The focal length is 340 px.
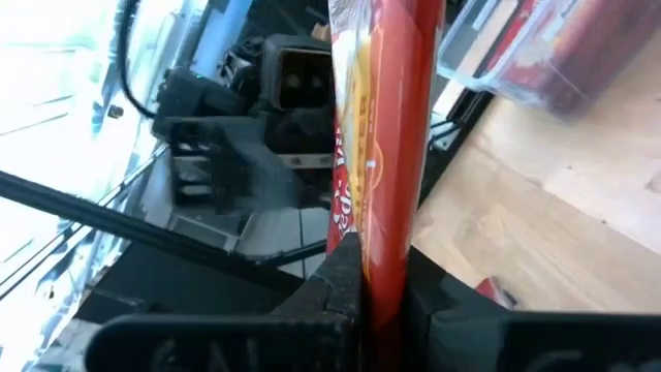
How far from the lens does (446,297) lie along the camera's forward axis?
63 mm

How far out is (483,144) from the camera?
0.557 metres

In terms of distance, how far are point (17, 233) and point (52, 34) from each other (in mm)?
1942

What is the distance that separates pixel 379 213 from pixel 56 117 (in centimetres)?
467.3

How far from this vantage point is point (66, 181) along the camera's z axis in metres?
3.819

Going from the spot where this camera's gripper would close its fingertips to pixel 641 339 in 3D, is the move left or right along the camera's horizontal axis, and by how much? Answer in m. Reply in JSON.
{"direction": "right", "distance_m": 0.022}

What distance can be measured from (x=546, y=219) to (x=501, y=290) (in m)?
0.102

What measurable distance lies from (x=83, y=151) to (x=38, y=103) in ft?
2.415

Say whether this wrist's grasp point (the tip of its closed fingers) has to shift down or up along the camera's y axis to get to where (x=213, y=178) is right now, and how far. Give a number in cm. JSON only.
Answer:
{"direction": "up", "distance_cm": 2.4}

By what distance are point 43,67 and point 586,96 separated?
4.322 m

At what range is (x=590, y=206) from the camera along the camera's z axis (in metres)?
0.356

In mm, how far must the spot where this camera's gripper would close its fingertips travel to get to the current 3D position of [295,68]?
154

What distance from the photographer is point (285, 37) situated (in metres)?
0.234

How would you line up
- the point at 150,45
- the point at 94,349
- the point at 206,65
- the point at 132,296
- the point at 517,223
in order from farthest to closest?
the point at 206,65 → the point at 150,45 → the point at 132,296 → the point at 517,223 → the point at 94,349

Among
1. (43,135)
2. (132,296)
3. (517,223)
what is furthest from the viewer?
(43,135)

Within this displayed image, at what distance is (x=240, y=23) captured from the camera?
4120 millimetres

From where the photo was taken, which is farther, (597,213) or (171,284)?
(171,284)

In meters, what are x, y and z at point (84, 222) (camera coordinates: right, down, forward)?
(-0.424, 0.060, 0.565)

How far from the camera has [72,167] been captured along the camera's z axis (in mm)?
3866

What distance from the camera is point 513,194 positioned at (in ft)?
1.497

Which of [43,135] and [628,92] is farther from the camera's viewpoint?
[43,135]

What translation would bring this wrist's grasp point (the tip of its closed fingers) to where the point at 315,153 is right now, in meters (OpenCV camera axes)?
(-0.022, -0.042, 0.118)

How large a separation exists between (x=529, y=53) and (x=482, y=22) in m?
0.155

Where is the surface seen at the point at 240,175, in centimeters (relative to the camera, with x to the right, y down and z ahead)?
(-5.4, -0.8, 19.8)

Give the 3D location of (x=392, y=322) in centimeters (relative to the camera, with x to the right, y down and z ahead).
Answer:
(1.4, 3.0, 7.4)

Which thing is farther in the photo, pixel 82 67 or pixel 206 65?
pixel 206 65

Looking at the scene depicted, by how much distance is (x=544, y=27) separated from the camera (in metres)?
0.346
